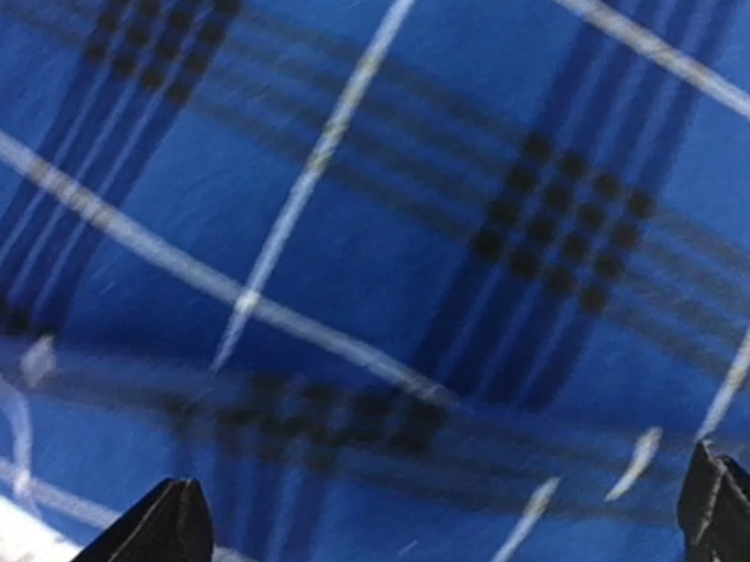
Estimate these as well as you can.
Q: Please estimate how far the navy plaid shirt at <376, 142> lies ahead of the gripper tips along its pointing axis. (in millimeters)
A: 87 millimeters forward.
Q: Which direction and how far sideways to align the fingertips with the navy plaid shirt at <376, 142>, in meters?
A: 0.013 meters left, more or less.
